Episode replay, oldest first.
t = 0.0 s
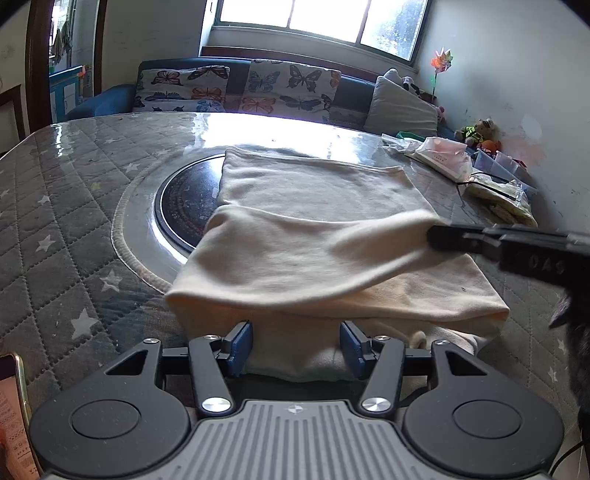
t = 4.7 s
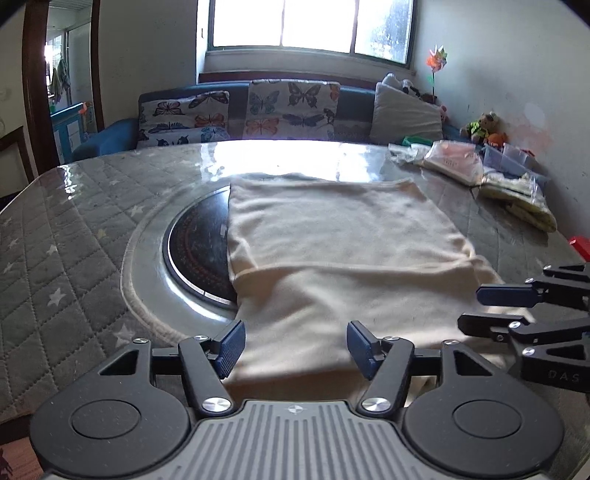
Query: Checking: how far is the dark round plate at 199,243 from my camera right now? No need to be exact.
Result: 0.28 m
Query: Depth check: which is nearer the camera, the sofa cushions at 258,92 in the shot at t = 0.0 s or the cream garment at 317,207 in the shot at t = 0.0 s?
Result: the cream garment
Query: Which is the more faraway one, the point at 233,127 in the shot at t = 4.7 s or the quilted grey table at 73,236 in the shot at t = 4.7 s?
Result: the point at 233,127 in the shot at t = 4.7 s
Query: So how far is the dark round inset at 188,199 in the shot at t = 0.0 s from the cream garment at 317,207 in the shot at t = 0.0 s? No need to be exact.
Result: 0.15 m
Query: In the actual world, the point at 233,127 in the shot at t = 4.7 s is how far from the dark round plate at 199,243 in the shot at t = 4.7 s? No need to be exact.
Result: 1.63 m
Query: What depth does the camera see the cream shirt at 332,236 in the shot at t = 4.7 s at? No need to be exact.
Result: 0.30 m
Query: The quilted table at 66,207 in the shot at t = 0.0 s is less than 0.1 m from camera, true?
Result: no
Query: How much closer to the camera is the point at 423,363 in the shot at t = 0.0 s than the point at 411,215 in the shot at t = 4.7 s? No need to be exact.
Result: 0.25 m
